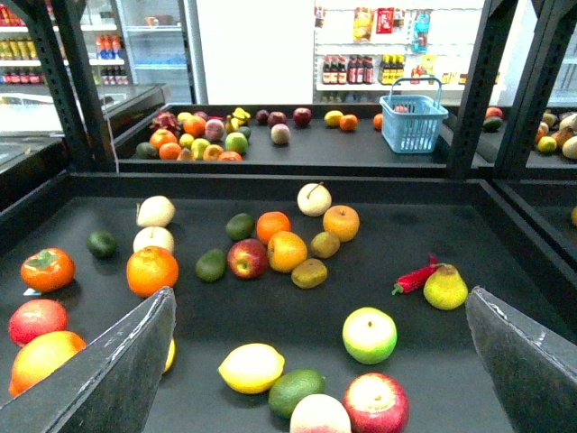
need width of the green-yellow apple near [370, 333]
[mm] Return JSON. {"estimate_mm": 83}
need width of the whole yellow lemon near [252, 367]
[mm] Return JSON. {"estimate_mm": 79}
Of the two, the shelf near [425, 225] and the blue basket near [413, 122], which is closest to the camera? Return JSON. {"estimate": "shelf"}
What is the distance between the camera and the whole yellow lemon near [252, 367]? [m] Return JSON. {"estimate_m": 0.502}
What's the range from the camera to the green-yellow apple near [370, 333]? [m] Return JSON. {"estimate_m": 0.539}
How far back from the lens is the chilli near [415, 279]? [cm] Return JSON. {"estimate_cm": 69.6}
